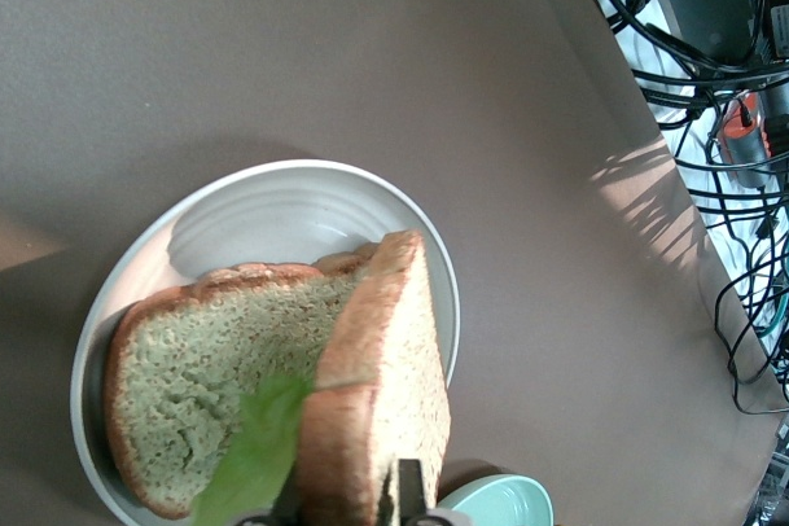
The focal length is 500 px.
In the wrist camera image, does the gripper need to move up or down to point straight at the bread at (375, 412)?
up
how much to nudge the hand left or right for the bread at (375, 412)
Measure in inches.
right: 0.3 inches
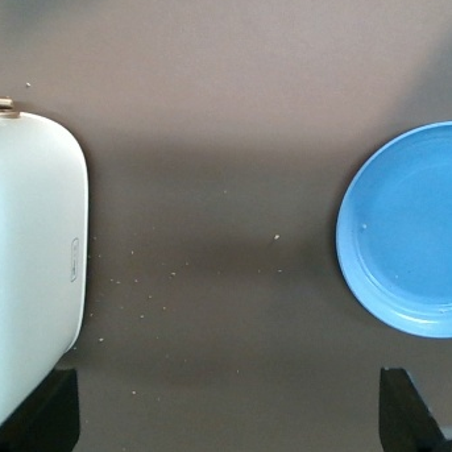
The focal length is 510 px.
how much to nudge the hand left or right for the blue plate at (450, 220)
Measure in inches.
right: 7.1 inches
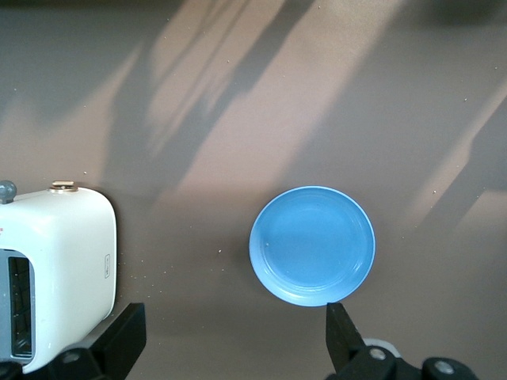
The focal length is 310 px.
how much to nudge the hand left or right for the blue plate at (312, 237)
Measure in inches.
right: 4.0 inches
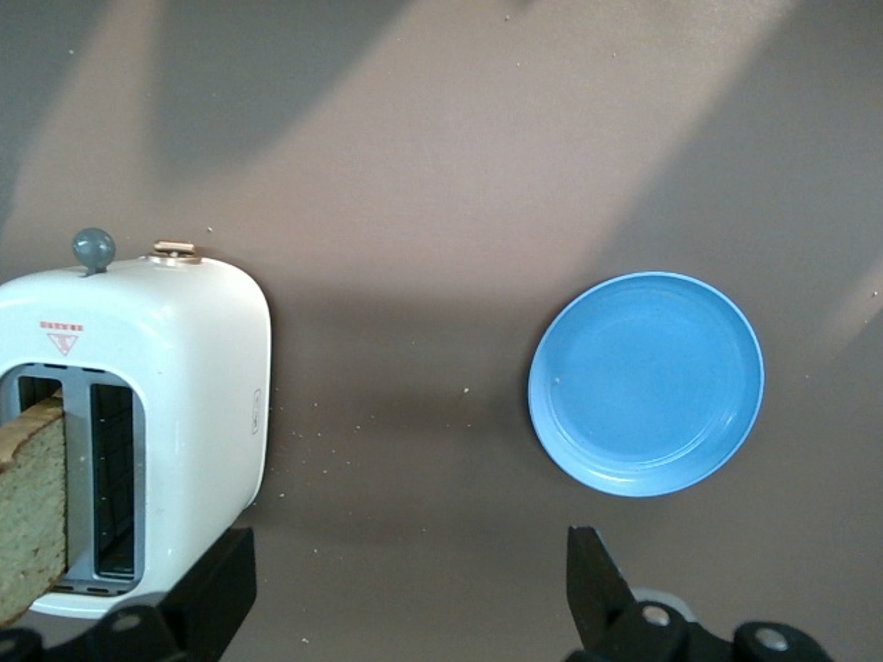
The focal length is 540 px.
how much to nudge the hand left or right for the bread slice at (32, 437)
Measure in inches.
left: 8.5 inches
